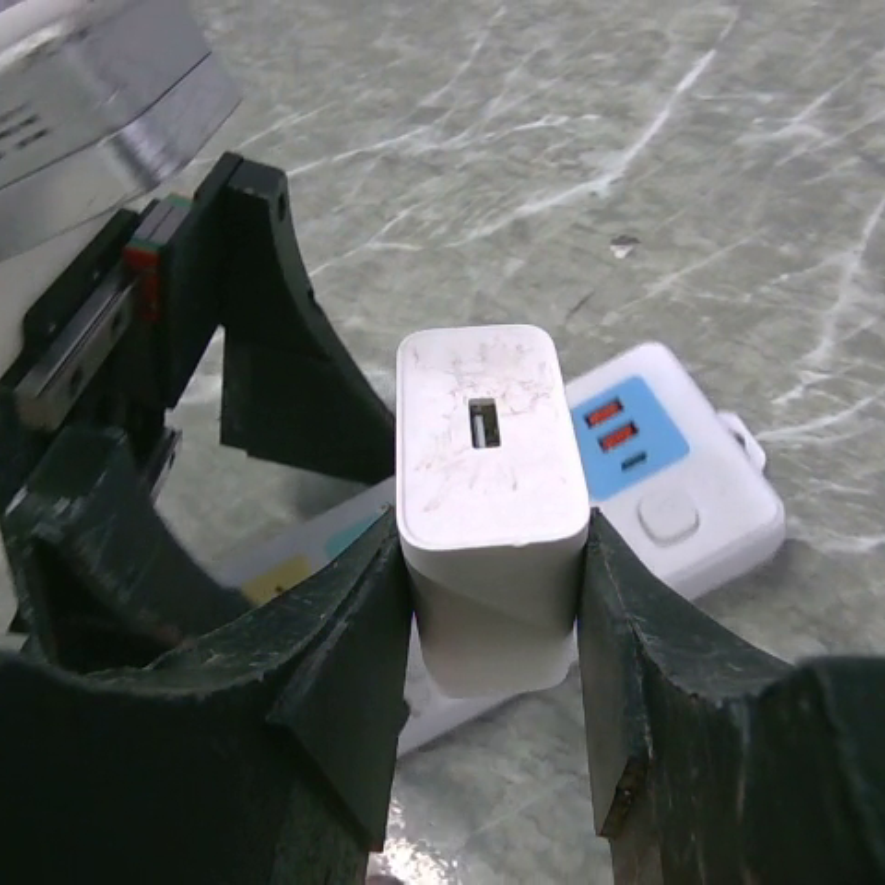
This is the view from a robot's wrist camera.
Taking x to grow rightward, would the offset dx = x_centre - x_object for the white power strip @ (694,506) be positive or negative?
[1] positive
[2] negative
[2] negative
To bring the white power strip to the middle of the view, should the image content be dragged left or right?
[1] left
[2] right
[1] left
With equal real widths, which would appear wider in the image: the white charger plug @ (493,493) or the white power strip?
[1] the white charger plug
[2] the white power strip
[1] the white charger plug
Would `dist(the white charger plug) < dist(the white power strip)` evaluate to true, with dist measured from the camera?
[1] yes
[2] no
[1] yes
